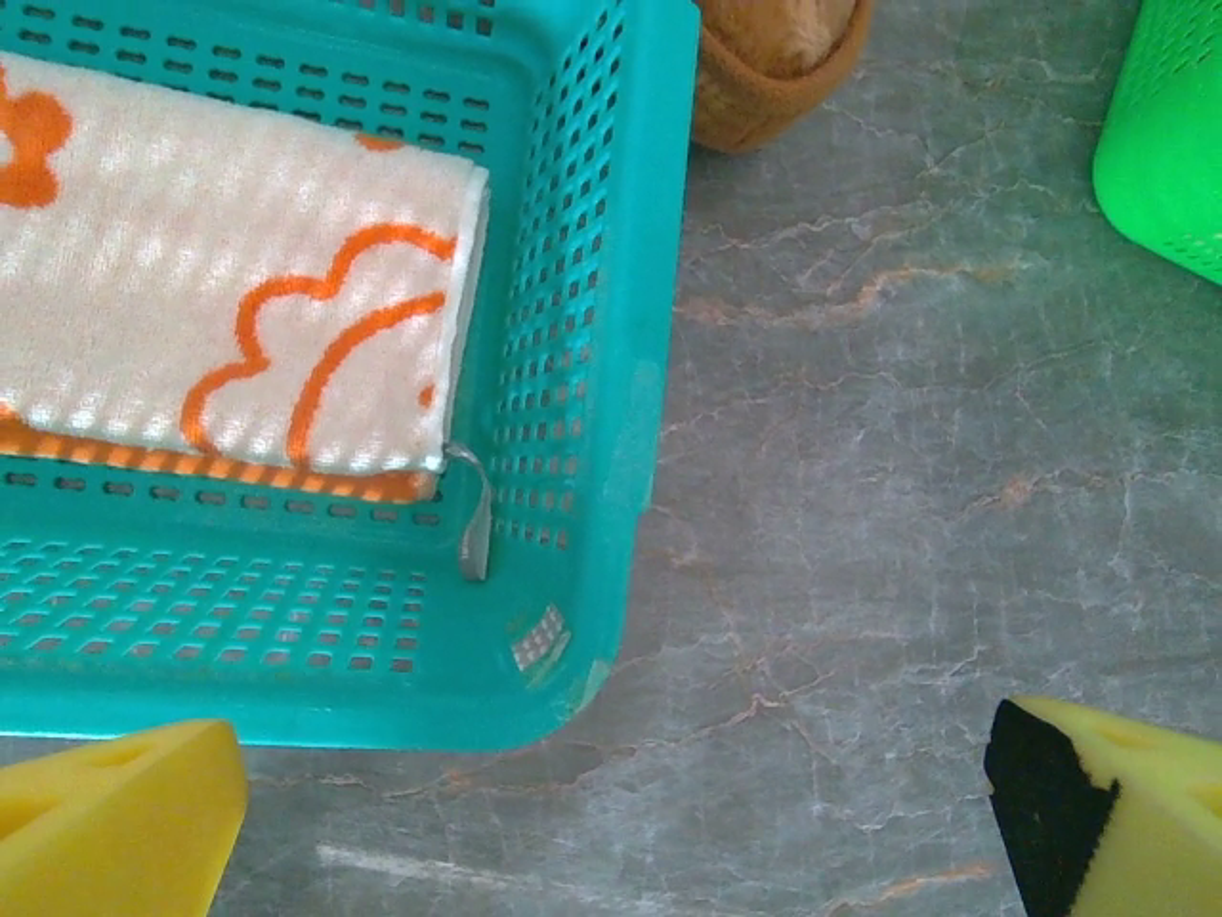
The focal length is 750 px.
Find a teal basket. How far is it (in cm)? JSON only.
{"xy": [312, 619], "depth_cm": 21.7}
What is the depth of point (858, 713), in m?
0.319
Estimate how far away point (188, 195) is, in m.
0.250
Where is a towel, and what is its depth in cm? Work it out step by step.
Location: (239, 285)
Edge pixels: (202, 472), (246, 109)
Span in the image = √((246 − 202)² + (472 − 109)²) = 366 px
Real span ≈ 12.6 cm
Depth = focal length × real span / span in the image = 750 × 12.6 / 366 = 25.8 cm
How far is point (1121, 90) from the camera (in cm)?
33.7
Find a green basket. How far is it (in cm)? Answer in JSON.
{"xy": [1159, 148], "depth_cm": 29.7}
